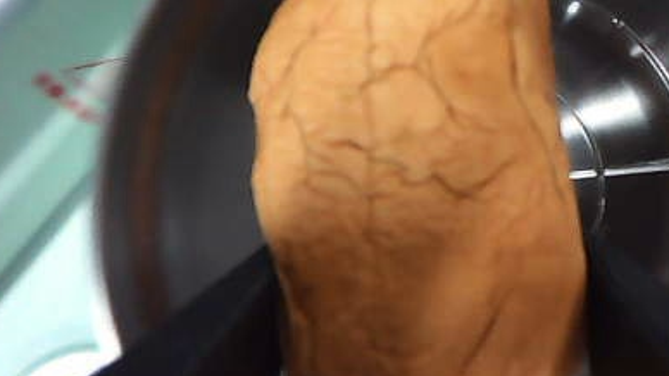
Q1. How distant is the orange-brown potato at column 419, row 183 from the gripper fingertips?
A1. Around 2.2 cm.

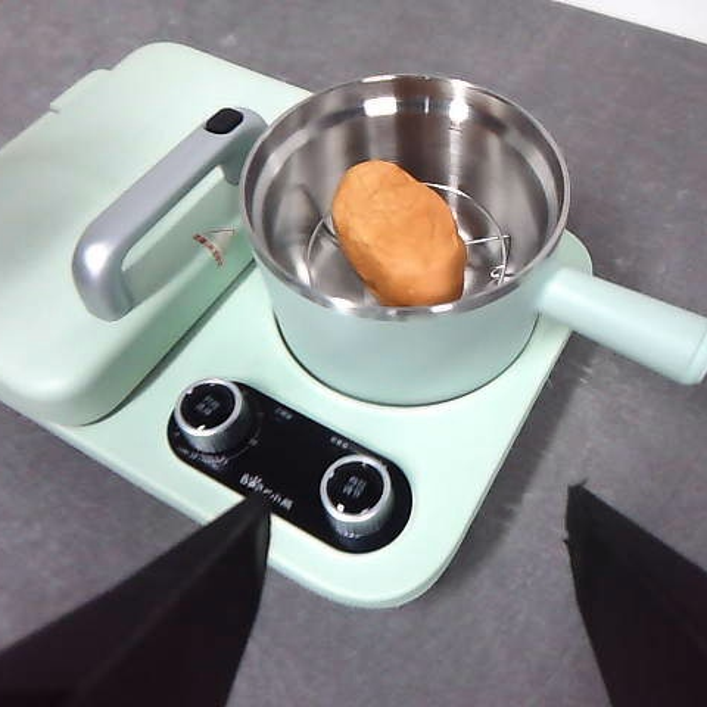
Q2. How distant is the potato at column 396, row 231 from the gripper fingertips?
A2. Around 20.3 cm.

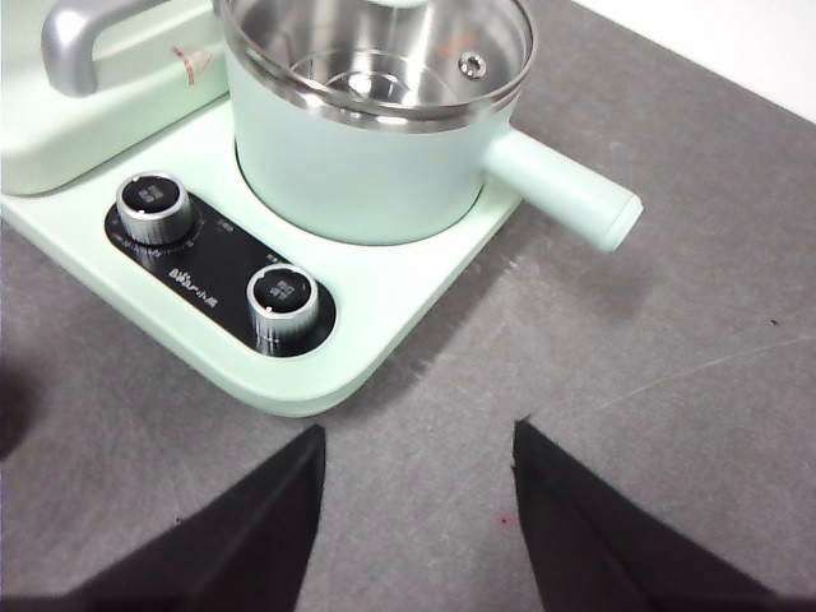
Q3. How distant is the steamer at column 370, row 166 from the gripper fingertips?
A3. Around 17.9 cm.

